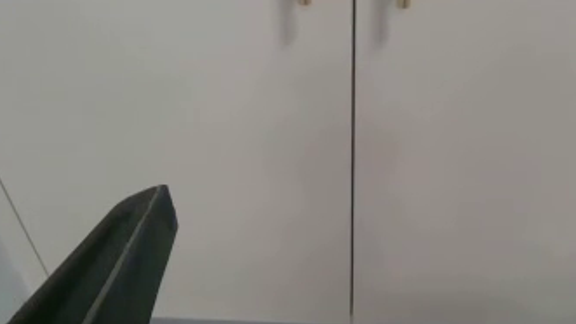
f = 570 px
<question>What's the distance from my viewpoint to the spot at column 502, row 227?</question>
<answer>The depth is 584 millimeters.</answer>
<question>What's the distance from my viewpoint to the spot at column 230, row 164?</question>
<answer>The depth is 581 millimeters.</answer>
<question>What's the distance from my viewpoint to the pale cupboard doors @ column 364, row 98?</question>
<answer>The depth is 517 millimeters.</answer>
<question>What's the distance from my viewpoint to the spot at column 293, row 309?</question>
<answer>The depth is 706 millimeters.</answer>
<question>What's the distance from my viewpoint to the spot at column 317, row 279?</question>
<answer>The depth is 668 millimeters.</answer>
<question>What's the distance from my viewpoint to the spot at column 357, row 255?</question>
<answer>The depth is 637 millimeters.</answer>
